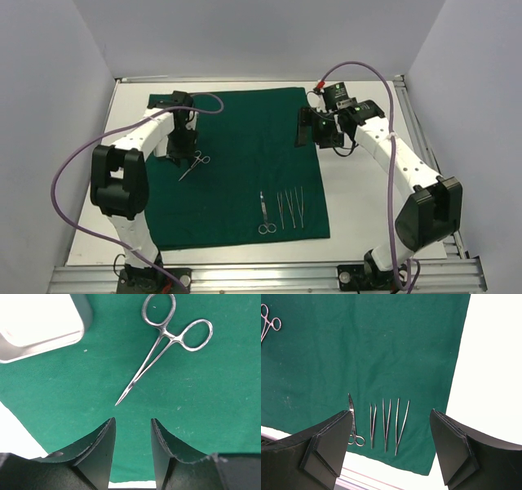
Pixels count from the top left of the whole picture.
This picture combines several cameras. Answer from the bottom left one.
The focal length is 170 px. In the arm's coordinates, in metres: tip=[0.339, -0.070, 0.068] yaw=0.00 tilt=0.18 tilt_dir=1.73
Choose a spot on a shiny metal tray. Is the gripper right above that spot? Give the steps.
Shiny metal tray: pixel (39, 325)
Going straight down, the gripper lands at: (137, 386)
Gap right in the image ~ -0.084 m
Gap up in the image ~ 0.065 m
Image right, in the arm's axes = (cos(yaw), sin(yaw)) = (cos(0.00), sin(0.00)) = (1.000, 0.000)
Image up, in the arm's axes = (-sin(yaw), cos(yaw)) = (0.000, 1.000)
Move = gap right * image right + gap up * image up = -0.084 * (1.000, 0.000) + 0.065 * (0.000, 1.000) = (-0.084, 0.065) m
New position = tip + move = (0.339, -0.070) + (-0.084, 0.065) = (0.255, -0.005) m
Distance to move = sqrt((-0.084)**2 + 0.065**2) = 0.106 m
Lined up (within 0.02 m)? 0.106 >= 0.02, so no
